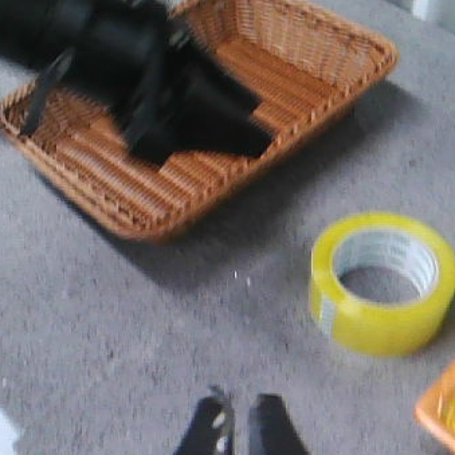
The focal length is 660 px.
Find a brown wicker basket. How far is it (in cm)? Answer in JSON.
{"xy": [310, 61], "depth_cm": 70.3}
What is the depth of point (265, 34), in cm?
73.7
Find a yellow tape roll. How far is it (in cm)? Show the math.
Location: (381, 239)
Edge pixels: (379, 355), (388, 214)
Apparent span = sqrt((388 - 379)^2 + (355 - 214)^2) = 141 px
True span: about 11.6 cm
Depth = focal length * true span / apparent span = 660 * 11.6 / 141 = 54.3 cm
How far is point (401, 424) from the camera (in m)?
0.475
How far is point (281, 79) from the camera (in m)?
0.709
